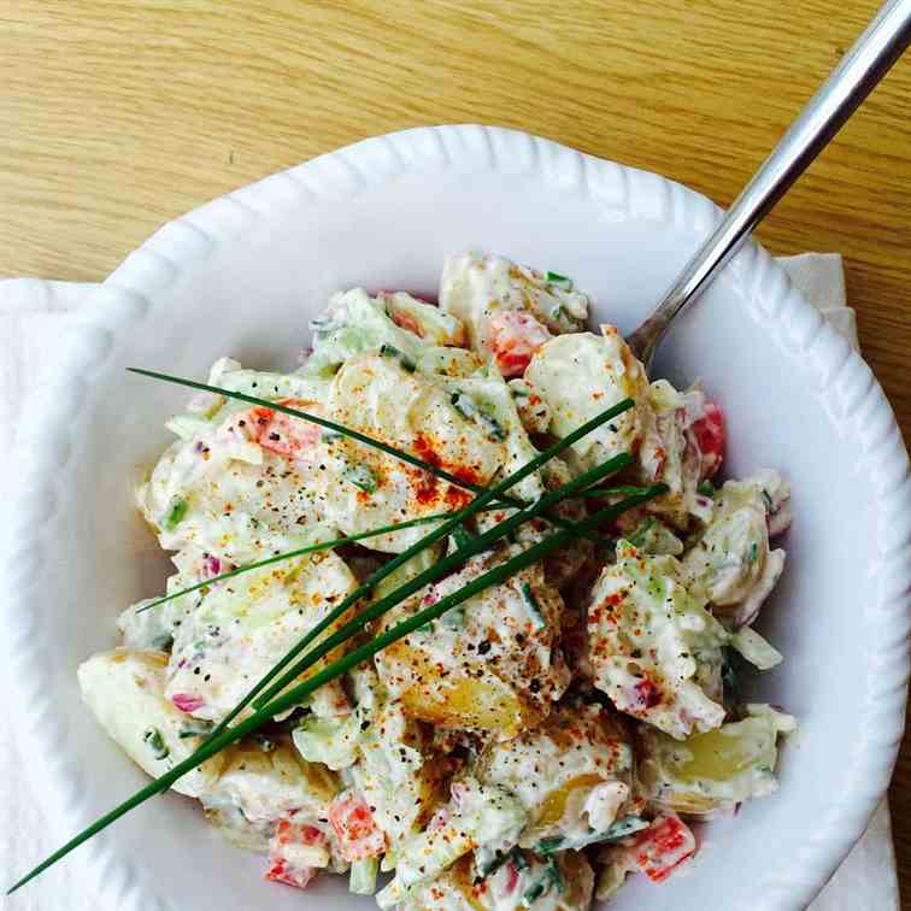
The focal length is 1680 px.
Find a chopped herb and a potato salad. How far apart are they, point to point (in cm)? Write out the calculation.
Chopped herb: pixel (593, 836), depth ≈ 36.8 cm
Potato salad: pixel (483, 683), depth ≈ 35.7 cm
Difference in the image plane ≈ 4.3 cm
Depth difference = 36.8 - 35.7 = 1.1 cm
Distance = √(difference in the image plane² + depth difference²) = √(4.3² + 1.1²) = 4.4 cm
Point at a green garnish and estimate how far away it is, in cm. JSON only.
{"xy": [335, 674], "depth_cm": 34.8}
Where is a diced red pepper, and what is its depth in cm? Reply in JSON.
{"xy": [286, 430], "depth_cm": 37.4}
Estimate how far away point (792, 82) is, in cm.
45.7
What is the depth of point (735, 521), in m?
0.39
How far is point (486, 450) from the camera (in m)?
0.36
